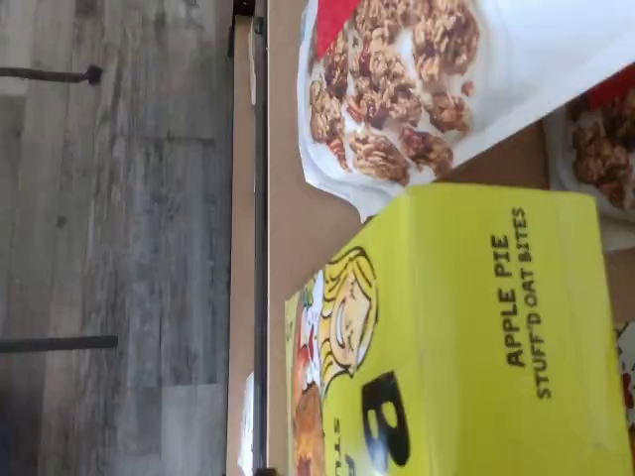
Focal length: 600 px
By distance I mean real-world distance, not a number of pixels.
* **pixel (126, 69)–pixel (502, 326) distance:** 1084mm.
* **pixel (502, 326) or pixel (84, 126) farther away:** Pixel (84, 126).
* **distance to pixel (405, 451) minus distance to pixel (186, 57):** -981mm.
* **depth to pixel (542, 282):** 131mm.
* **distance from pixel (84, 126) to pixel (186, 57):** 224mm.
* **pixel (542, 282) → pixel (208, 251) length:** 917mm.
